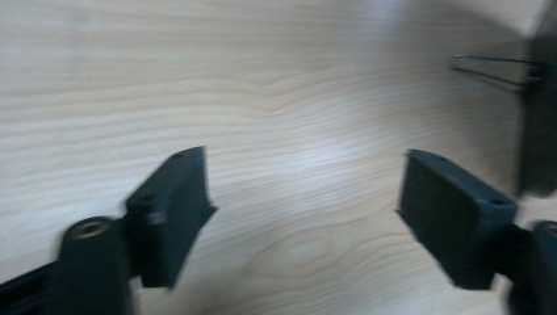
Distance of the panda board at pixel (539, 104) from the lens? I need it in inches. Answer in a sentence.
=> The panda board at pixel (539, 104) sits 9.1 in from the camera.
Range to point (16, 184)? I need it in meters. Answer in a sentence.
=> Point (16, 184) appears at a camera distance of 0.134 m.
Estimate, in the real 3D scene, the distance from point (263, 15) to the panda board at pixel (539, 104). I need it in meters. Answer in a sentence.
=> distance from point (263, 15) to the panda board at pixel (539, 104) is roughly 0.244 m
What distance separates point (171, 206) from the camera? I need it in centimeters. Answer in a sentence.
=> Point (171, 206) appears at a camera distance of 7.1 cm.
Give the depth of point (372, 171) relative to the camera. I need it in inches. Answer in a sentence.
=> Point (372, 171) appears at a camera distance of 7.2 in.
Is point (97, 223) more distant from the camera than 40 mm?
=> Yep
